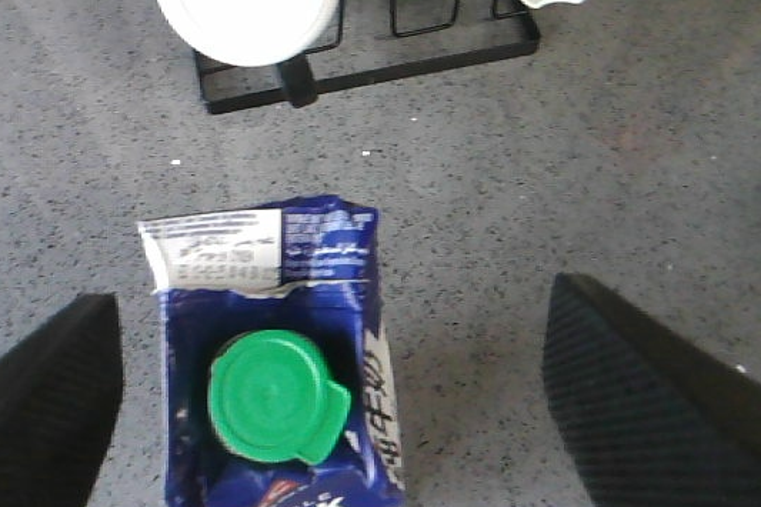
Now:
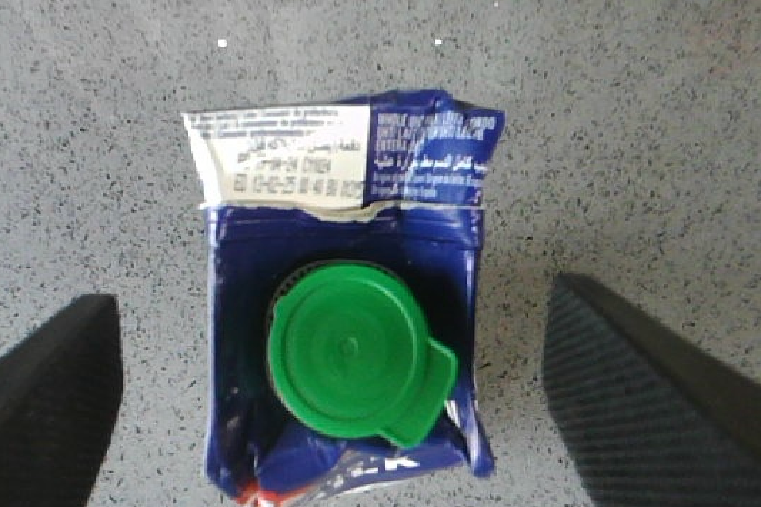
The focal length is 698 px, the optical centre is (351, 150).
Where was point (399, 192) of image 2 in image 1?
[306, 274]
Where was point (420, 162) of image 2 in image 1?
[321, 250]
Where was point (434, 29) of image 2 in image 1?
[362, 142]
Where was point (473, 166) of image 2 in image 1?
[357, 250]
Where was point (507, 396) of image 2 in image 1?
[444, 471]
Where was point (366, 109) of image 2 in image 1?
[277, 211]
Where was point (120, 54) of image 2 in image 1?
[84, 177]
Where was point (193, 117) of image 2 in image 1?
[146, 224]
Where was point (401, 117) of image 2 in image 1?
[305, 216]
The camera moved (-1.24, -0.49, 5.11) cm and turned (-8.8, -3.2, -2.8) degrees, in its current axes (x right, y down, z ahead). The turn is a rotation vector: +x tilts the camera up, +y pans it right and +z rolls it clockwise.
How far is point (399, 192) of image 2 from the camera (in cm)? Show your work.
Same point in image 1: (306, 274)
Lens distortion: small
Corrected for the turn = (306, 274) rotated by (8.8, 3.2, 2.8) degrees = (342, 164)
Disparity in x = 342 - 399 = -57 px
Pixels from centre = 342 - 351 = -9 px
Depth = (focal length × move right - pixels from centre × move ahead) / disparity = (698 × (-1.24) - (-9) × 5.11) / (-57) = (-865.52 - (-45.99)) / (-57) = -819.53 / (-57) = 14.4 cm
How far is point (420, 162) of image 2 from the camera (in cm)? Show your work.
Same point in image 1: (321, 250)
Lens distortion: small
Corrected for the turn = (321, 250) rotated by (8.8, 3.2, 2.8) degrees = (358, 141)
Disparity in x = 358 - 420 = -62 px
Pixels from centre = 358 - 351 = 7 px
Depth = (focal length × move right - pixels from centre × move ahead) / disparity = (698 × (-1.24) - 7 × 5.11) / (-62) = (-865.52 - 35.77) / (-62) = -901.29 / (-62) = 14.5 cm
